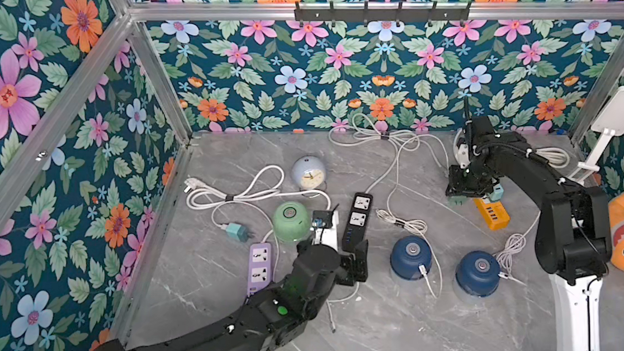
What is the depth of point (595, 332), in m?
0.638
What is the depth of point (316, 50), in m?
1.050
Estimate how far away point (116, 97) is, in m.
0.947
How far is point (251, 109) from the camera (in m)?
1.196
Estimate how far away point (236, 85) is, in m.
1.127
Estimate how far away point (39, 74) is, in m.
0.724
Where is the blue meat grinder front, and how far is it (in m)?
(477, 271), 0.832 m
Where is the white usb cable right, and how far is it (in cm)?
(417, 224), 100.9 cm
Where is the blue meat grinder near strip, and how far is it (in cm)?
(408, 254), 85.7 cm
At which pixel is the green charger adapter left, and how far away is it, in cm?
(238, 232), 97.2 cm
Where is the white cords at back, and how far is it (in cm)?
(360, 131), 122.4 cm
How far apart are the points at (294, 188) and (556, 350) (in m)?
0.691
